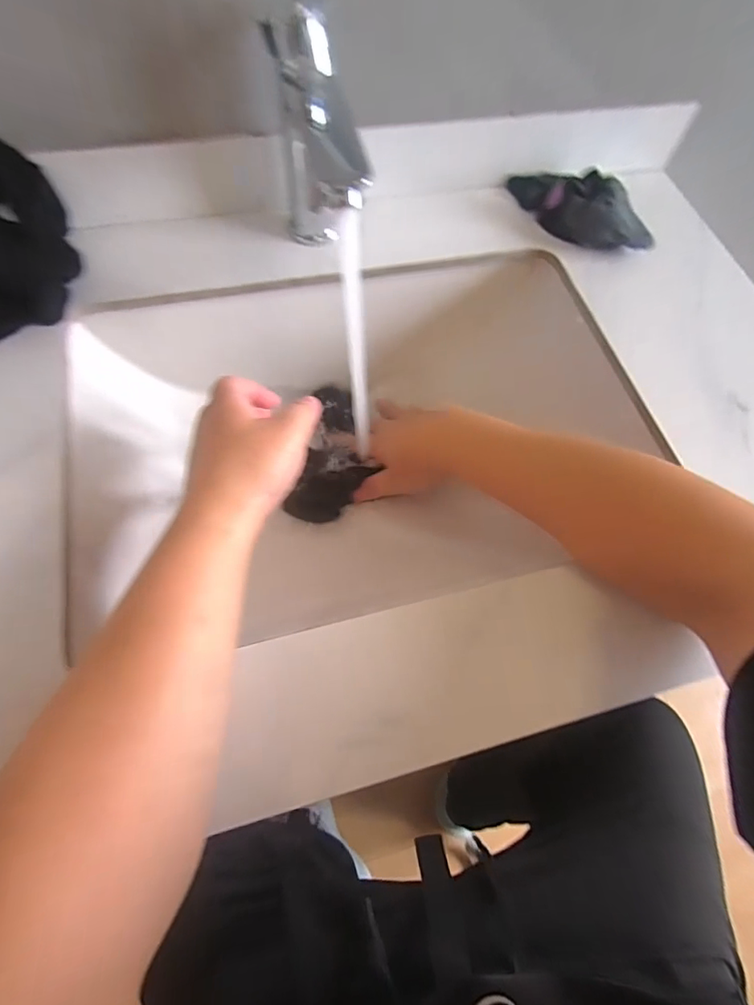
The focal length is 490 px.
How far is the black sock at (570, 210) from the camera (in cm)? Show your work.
Endpoints: (504, 181), (653, 245)
Physical span ≈ 15.7 cm
Span in pixels = sqrt((653 - 504)^2 + (245 - 181)^2) = 162 px
Depth = focal length * physical span / span in pixels = 490 * 15.7 / 162 = 47.5 cm
